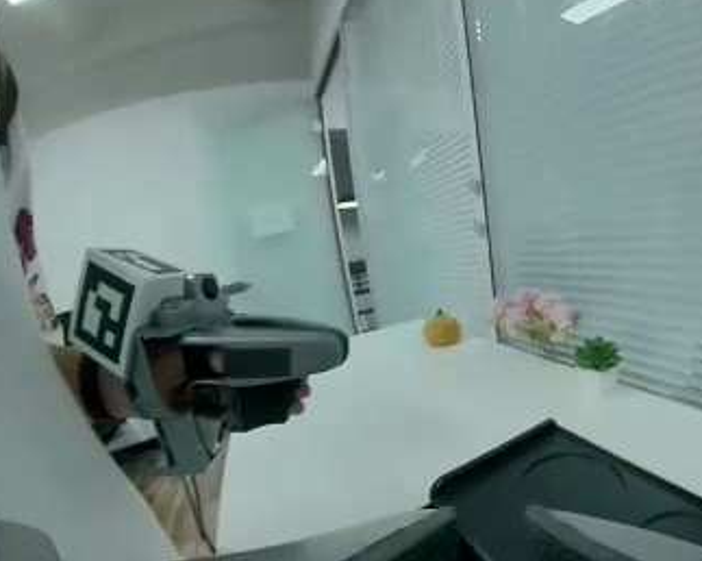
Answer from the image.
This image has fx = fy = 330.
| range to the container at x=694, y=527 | 0.084 m |
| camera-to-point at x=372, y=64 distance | 1.355 m |
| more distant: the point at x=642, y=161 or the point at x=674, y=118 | The point at x=642, y=161 |
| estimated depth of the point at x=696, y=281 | 0.256 m |
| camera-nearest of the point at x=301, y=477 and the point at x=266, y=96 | The point at x=301, y=477 |
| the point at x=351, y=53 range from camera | 1.658 m |
